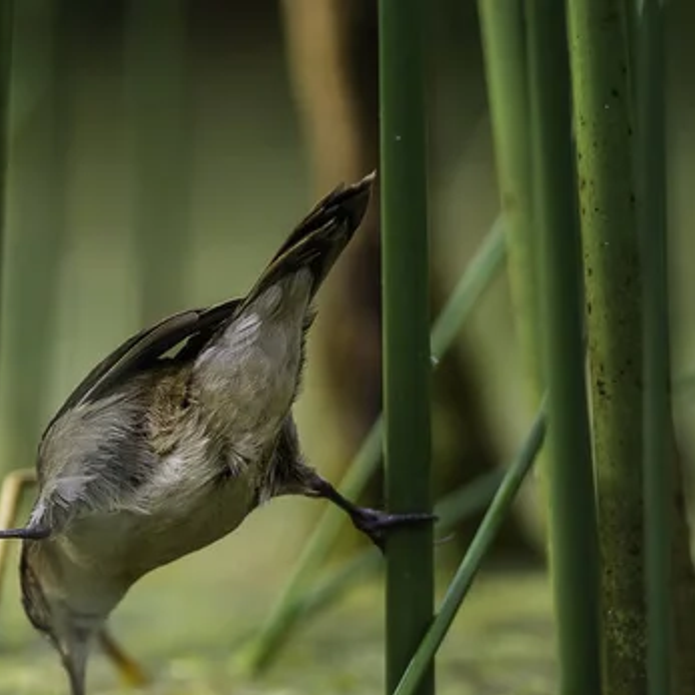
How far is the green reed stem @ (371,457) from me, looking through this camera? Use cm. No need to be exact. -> 80 centimeters.
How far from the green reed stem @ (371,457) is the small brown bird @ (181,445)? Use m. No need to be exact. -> 0.11 meters.
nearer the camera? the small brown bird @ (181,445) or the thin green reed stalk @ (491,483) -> The small brown bird.
